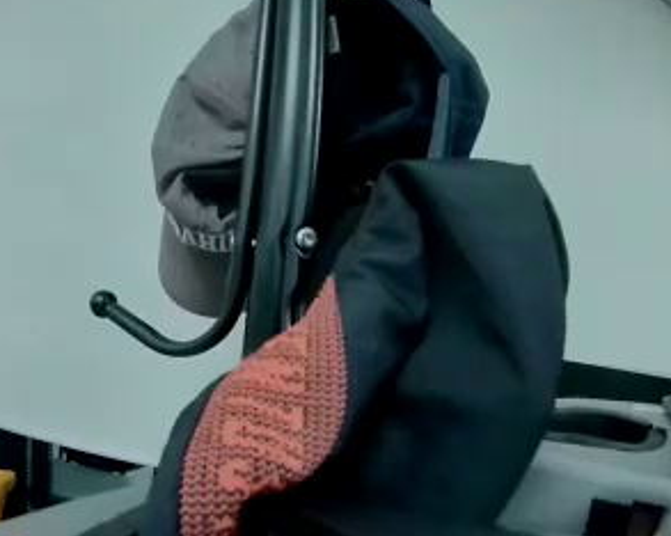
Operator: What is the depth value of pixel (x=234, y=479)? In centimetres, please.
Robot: The camera is 6 centimetres from pixel (x=234, y=479).
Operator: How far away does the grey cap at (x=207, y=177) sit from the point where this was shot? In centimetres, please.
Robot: It's 22 centimetres away.
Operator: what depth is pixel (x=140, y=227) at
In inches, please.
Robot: 20 inches or so.
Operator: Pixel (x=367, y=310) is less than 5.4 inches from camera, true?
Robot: Yes.
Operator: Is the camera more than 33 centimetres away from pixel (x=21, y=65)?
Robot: Yes.
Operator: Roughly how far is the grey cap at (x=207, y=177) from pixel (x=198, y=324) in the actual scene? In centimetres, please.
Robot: About 36 centimetres.
